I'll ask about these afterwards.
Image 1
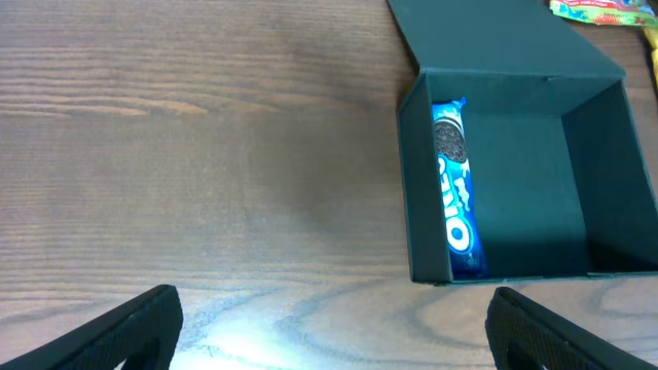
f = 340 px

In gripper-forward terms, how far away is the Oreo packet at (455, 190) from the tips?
0.205 m.
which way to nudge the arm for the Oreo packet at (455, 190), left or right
Right.
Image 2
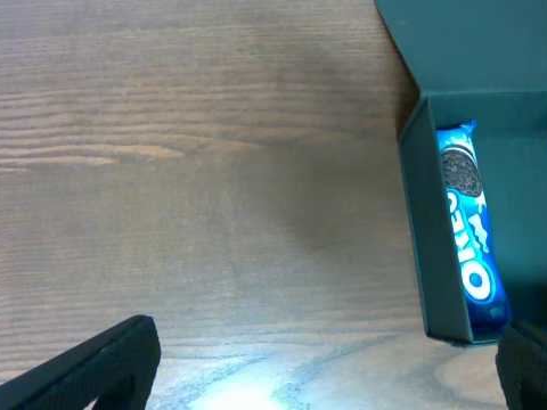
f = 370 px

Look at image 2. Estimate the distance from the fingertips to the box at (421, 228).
0.233 m.
